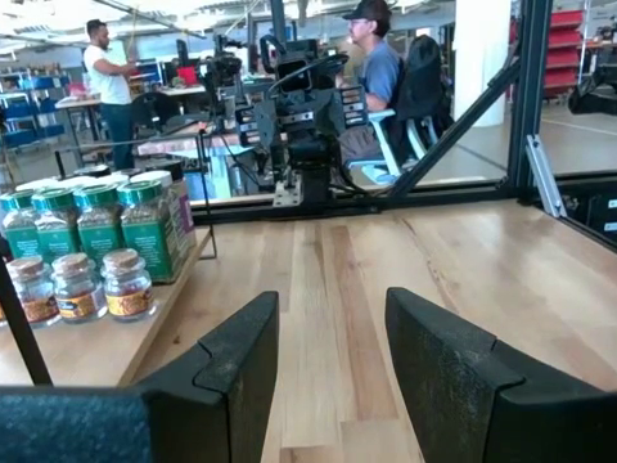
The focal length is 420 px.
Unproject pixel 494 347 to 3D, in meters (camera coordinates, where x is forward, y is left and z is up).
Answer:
(0.072, -0.032, -0.020)

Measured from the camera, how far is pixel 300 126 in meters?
0.584

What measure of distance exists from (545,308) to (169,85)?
3.823 metres

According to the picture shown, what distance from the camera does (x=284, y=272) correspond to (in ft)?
1.821

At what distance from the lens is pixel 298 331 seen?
0.422 m

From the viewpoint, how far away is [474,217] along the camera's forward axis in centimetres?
67.9

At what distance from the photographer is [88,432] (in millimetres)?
35

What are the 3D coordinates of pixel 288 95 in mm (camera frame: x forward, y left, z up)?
(569, 28, 185)

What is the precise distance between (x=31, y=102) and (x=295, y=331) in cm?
420.3

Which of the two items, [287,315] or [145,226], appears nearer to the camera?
[145,226]

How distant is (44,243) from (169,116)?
3.357m

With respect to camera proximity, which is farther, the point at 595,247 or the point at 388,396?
the point at 595,247

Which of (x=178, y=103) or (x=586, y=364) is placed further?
(x=178, y=103)

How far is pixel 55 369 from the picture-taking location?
32.0 centimetres

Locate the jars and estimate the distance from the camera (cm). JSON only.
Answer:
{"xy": [90, 245], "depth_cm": 41.2}

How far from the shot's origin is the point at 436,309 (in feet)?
0.298

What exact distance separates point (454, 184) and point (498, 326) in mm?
455

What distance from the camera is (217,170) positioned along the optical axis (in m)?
2.289
